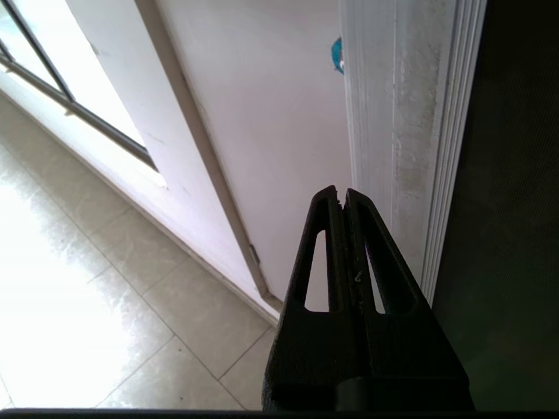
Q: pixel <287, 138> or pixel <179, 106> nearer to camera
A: pixel <287, 138>
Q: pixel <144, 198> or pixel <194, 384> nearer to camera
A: pixel <194, 384>
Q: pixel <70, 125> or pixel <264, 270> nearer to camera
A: pixel <264, 270>
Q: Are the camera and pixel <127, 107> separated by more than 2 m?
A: No
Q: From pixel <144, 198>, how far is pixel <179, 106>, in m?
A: 1.08
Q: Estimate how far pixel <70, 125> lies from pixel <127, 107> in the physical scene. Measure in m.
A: 1.15
